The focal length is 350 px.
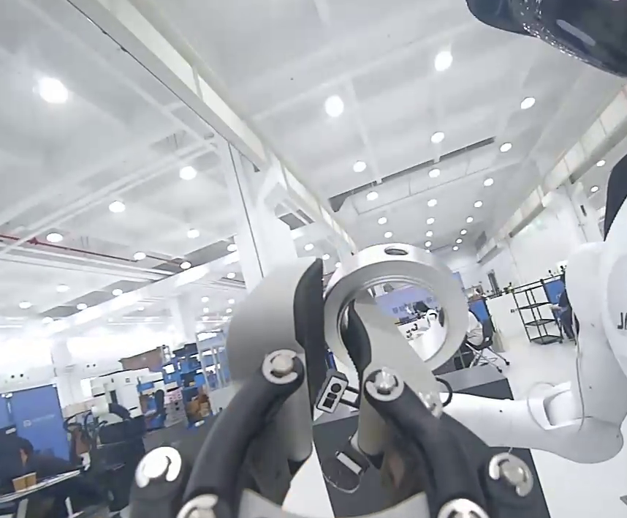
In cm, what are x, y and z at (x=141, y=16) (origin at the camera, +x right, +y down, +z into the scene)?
(-178.3, -250.7, 380.4)

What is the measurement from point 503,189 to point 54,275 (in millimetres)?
9868

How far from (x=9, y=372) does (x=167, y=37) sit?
6218 mm

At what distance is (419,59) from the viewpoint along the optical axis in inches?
206.66

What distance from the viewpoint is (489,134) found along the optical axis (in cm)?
706.4

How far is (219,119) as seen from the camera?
486.0 cm

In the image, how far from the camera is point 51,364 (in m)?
6.695

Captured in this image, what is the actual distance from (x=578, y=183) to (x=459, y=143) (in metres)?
2.915

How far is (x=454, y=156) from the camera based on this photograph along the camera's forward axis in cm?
756.3

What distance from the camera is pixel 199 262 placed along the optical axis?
27.303 ft

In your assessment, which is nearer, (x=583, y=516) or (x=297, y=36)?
(x=583, y=516)

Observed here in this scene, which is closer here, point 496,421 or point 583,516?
point 496,421

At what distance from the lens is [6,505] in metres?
2.343

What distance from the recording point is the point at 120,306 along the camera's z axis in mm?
7788

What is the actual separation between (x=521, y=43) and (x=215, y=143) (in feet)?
16.165

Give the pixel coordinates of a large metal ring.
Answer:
[397,283]

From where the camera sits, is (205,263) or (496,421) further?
(205,263)

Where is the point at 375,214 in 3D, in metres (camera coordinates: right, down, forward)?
(1.522, -1.100, 8.673)
